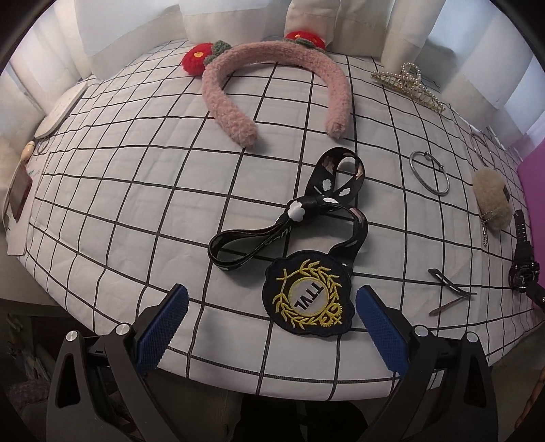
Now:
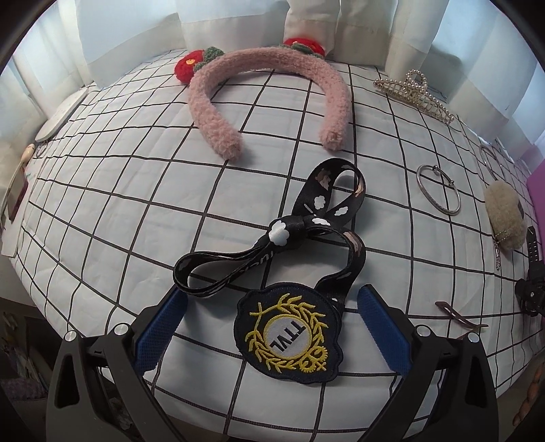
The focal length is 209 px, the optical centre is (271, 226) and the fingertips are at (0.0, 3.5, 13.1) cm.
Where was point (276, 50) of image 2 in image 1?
[280, 44]
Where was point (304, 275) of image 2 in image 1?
[319, 244]
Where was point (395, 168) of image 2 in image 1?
[391, 154]
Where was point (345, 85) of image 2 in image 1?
[346, 79]
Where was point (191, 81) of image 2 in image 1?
[203, 74]
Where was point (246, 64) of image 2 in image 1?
[252, 56]
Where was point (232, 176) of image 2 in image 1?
[250, 162]
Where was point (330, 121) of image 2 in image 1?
[334, 113]
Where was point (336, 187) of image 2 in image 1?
[339, 171]
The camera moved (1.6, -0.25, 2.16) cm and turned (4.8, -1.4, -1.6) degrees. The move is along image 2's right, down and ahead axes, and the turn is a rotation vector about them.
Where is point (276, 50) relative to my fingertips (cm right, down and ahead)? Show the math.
Same point in image 1: (280, 44)
Lens distortion: too large to triangulate
Estimated depth: about 17.0 cm
Right of the camera: about 0.5 cm
Down from the camera: about -19.4 cm
Offset = (right, down, depth) - fingertips = (0.5, -19.4, 17.0) - (0.0, 3.5, 13.1) = (0.5, -22.9, 3.9) cm
Between the fingers? no
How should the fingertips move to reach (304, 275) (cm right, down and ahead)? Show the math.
Same point in image 1: (319, 244)
Lens distortion: small
Corrected for the turn = (319, 244) rotated by (-4.8, 1.4, 1.6) degrees = (324, 263)
Parallax in x = 324 - 304 = 20 px
Pixels from centre = 324 - 271 = 53 px
Depth = (focal length * move right - pixels from centre * move ahead) / parallax = (209 * 1.6 - 53 * 2.16) / 20 = (334.4 - 114.48) / 20 = 219.92 / 20 = 11.0 cm
Right of the camera = (x - centre x) * depth / focal length = (304 - 271) * 11.0 / 209 = 1.7 cm
Down from the camera = (y - centre y) * depth / focal length = (275 - 226) * 11.0 / 209 = 2.6 cm
Offset = (right, down, depth) - fingertips = (1.7, 2.6, 11.0) - (0.0, 3.5, 13.1) = (1.7, -0.9, -2.1) cm
Between the fingers? maybe
